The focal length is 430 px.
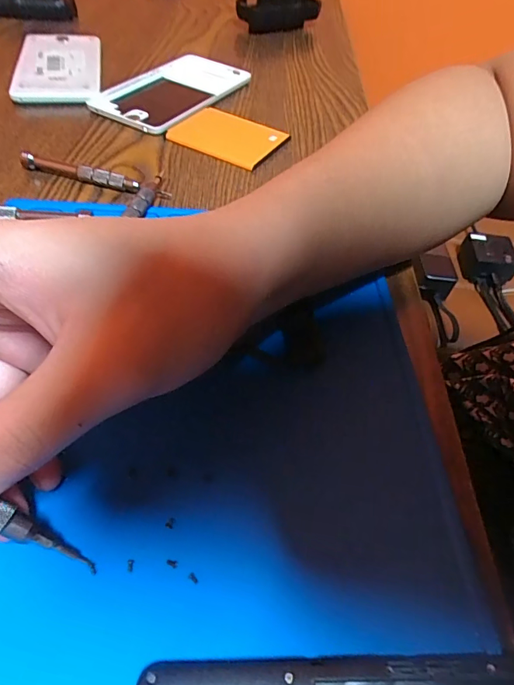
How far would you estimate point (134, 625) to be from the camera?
13.8 cm

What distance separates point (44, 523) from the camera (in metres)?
0.153

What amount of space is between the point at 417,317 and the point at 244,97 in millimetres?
289

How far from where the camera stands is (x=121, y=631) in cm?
13.7

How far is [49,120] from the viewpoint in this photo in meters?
0.343

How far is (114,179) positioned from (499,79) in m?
0.251

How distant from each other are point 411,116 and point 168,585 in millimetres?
250

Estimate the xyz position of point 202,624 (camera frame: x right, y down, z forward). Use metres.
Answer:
(-0.018, 0.091, 0.138)

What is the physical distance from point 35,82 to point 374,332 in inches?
14.11

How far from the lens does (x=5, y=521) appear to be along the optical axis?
131mm

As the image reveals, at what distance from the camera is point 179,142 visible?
340 millimetres

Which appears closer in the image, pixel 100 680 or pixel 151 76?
pixel 100 680

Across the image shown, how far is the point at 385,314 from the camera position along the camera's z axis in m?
0.238

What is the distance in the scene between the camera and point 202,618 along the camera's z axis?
139mm

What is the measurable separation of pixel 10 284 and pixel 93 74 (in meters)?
0.357

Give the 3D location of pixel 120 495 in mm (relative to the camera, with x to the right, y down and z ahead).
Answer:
(-51, 57, 161)

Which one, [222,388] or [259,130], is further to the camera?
[259,130]

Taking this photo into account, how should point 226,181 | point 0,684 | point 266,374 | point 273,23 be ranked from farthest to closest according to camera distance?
point 273,23 > point 226,181 > point 266,374 > point 0,684

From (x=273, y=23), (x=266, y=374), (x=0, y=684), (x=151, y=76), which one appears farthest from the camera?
(x=273, y=23)

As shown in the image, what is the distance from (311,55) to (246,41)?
0.280ft

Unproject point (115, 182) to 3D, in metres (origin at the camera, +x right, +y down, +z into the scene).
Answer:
(-0.094, -0.106, 0.285)

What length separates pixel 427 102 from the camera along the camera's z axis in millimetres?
241

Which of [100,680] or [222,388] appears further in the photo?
[222,388]
